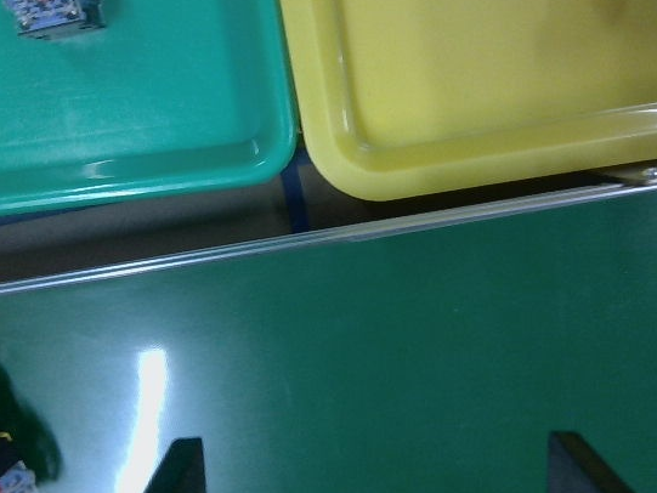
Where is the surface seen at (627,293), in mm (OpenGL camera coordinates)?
(130, -20, -246)

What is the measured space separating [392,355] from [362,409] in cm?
3.0

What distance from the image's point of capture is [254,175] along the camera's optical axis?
280mm

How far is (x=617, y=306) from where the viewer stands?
24.7 cm

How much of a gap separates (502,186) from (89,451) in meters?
0.241

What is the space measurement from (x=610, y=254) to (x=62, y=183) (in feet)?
0.866

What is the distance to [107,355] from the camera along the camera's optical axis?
25.8 cm

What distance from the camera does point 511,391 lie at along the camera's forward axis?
258 millimetres

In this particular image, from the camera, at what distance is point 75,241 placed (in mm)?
317

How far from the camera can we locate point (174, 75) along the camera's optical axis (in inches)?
11.56

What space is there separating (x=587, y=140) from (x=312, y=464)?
204 mm

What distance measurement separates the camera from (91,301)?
25.3 centimetres

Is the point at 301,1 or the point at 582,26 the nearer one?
the point at 301,1

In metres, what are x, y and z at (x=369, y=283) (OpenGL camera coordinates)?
(0.018, -0.016, -0.248)

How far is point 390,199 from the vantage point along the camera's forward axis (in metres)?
0.279

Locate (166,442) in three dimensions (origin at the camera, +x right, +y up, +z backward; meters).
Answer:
(-0.076, -0.093, -0.268)

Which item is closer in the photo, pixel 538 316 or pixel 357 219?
pixel 538 316

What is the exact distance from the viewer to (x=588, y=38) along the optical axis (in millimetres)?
286

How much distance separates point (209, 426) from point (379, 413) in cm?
8.0

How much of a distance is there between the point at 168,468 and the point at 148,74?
8.83 inches
